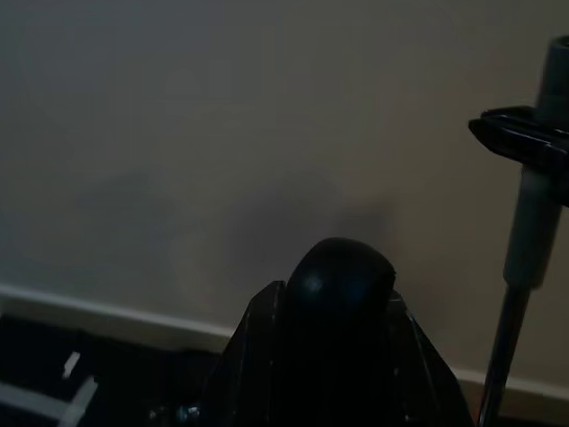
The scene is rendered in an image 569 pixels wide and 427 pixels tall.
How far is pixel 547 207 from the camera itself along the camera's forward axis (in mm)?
253

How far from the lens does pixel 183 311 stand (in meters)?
0.774

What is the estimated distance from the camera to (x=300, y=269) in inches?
3.53

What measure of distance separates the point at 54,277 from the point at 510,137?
0.794 metres

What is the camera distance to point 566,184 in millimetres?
226

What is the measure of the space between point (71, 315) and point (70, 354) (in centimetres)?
7.4

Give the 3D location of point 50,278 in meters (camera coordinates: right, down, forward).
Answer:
(-0.440, 0.122, 0.784)

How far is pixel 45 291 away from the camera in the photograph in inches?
32.16

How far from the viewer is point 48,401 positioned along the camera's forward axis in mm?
757

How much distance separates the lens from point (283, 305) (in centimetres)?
8.7

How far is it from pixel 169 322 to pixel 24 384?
0.293 metres

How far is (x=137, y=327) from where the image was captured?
0.816 metres

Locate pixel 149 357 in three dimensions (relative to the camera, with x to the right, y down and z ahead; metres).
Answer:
(-0.265, 0.283, 0.827)

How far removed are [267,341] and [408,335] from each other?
0.027 meters

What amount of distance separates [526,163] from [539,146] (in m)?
0.015

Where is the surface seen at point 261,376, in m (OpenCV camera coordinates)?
(-0.004, 0.026, 0.066)

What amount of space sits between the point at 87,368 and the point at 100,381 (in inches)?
1.68

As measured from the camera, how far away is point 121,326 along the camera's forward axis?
82.3cm
